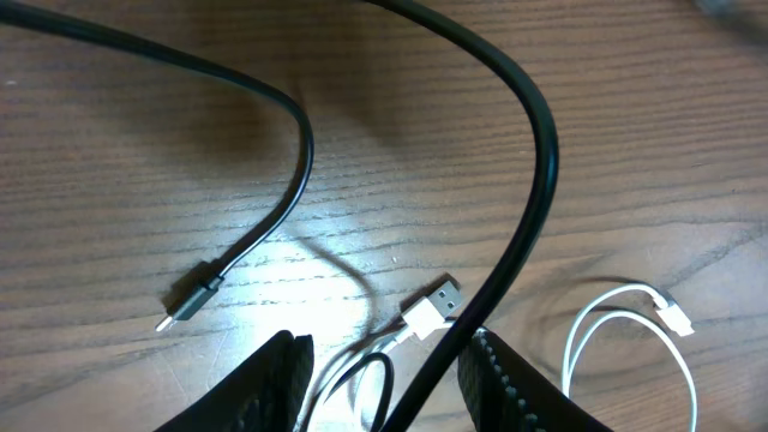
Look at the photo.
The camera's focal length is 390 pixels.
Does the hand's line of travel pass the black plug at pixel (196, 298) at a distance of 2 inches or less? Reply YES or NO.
NO
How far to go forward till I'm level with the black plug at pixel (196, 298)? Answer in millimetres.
About 45 millimetres
